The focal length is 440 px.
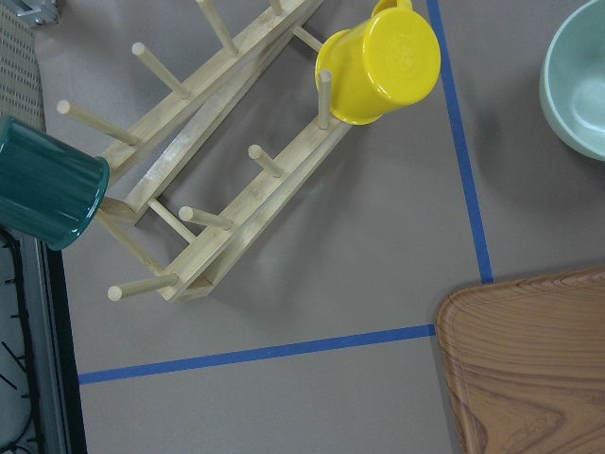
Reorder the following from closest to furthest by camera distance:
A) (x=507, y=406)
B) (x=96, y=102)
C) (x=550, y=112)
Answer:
(x=550, y=112) < (x=507, y=406) < (x=96, y=102)

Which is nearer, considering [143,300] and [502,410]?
[502,410]

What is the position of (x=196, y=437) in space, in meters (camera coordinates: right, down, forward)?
(-0.100, 0.194, 0.410)

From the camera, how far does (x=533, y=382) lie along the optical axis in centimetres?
36.5

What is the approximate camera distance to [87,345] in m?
0.431

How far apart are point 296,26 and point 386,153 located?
14.6 cm

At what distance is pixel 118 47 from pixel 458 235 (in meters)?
0.383

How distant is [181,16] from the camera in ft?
1.445

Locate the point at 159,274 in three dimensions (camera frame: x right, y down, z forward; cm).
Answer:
(-11.3, 3.6, 34.8)

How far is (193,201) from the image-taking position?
0.428 m

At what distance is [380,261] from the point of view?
40.0cm

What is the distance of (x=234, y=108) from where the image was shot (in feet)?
1.405

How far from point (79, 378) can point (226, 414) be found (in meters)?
0.151

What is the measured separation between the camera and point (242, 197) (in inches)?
13.45

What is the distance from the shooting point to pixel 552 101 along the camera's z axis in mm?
334

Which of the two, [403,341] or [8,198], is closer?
[8,198]

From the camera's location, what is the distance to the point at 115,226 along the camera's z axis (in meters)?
0.357

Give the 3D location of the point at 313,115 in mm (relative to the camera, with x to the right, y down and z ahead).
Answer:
(10, -108, 417)

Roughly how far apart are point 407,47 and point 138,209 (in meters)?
0.277

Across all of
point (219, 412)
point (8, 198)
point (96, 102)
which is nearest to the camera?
point (8, 198)

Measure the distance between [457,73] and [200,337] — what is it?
34.2 centimetres

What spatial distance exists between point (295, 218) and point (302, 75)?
0.139 metres
